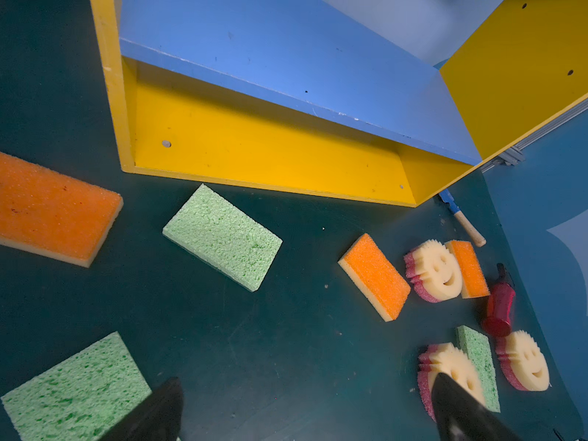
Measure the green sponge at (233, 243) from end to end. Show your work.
True size ≈ 11.4 cm
Endpoints: (181, 208), (269, 267)
Size in the image = √((269 − 181)² + (267 − 208)²) = 106 px
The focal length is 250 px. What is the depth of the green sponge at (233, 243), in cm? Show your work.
Depth = focal length × true size ÷ size in the image = 250 × 11.4 ÷ 106 = 26.9 cm
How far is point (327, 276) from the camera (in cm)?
35.8
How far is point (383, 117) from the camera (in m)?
0.301
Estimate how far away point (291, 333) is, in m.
0.302
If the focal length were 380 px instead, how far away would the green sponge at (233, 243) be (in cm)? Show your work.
Depth = focal length × true size ÷ size in the image = 380 × 11.4 ÷ 106 = 40.9 cm
